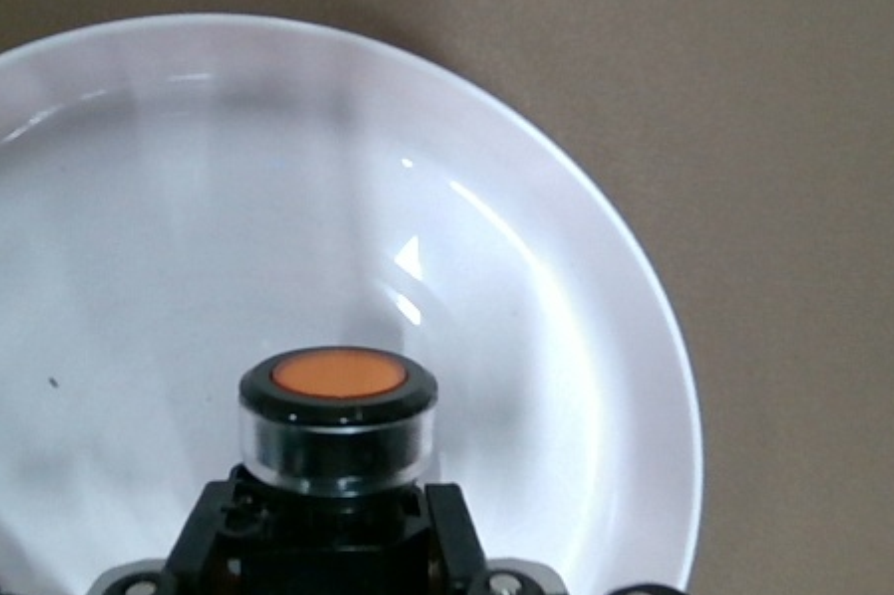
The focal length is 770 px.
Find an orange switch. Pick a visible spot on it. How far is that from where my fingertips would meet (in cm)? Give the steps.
Where the fingertips would meet: pixel (334, 522), depth ≈ 16.4 cm
Orange switch: pixel (337, 428), depth ≈ 12.2 cm
Ahead = object depth − fingertip depth = 12.2 − 16.4 = -4.2 cm
Right of the fingertips ≈ 0.3 cm
Down from the fingertips ≈ -3.0 cm
Straight-line distance = √(ahead² + right² + down²) = √((-4.2)² + 0.3² + (-3.0)²) = 5.2 cm
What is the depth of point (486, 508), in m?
0.16
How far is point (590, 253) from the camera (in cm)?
14.9
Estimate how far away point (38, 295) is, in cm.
14.9
